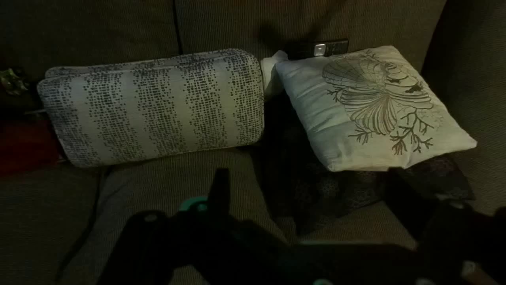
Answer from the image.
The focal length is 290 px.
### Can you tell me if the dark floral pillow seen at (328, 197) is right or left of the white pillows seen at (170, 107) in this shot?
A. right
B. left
A

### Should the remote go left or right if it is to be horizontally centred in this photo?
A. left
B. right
A

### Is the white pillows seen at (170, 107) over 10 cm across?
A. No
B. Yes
B

